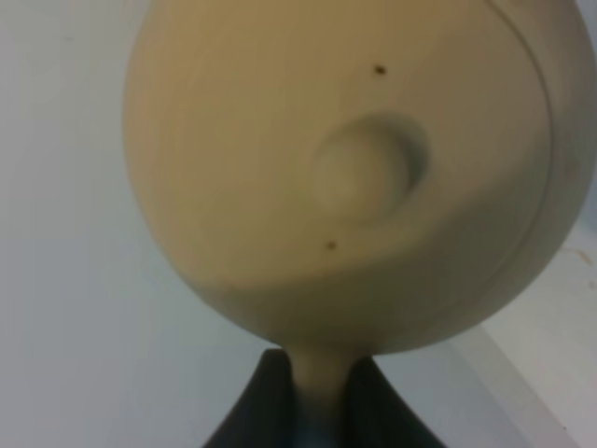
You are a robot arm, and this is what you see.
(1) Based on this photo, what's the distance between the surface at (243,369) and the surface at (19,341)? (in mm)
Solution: 142 millimeters.
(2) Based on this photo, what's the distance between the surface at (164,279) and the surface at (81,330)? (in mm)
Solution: 61 millimeters.
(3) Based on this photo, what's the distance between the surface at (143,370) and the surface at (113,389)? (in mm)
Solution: 23 millimeters.
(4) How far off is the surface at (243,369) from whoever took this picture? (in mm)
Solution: 362 millimeters.
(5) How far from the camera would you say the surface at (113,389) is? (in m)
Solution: 0.366 meters.
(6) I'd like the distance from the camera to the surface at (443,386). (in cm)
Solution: 37.0 centimeters.
